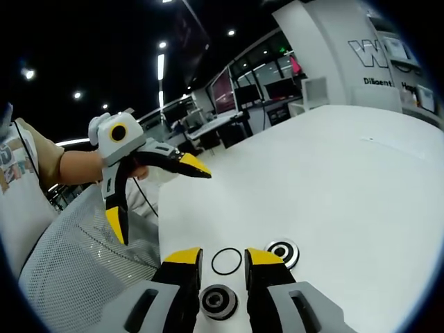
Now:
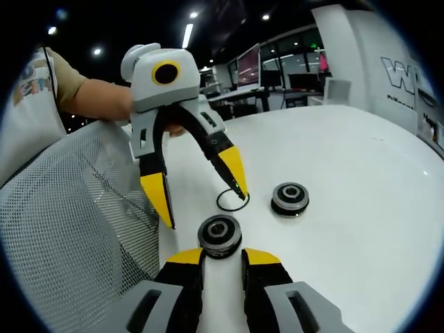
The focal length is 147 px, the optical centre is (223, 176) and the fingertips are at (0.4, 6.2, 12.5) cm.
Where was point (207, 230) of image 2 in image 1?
[205, 301]
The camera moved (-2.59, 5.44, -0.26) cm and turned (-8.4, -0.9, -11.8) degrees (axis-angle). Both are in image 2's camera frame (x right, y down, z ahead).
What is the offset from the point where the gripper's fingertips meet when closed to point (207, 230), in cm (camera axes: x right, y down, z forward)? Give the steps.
Same point in image 1: (205, 301)
Lens distortion: too large to triangulate
Depth ≈ 13.1 cm
Right of the camera ≈ -1.6 cm
Down from the camera ≈ 5.1 cm
Offset = (right, down, depth) - fingertips = (-1.6, 5.1, 13.1) - (0.4, 6.2, 12.5) = (-2.0, -1.1, 0.6) cm
Would the fingertips close on that exact spot? maybe
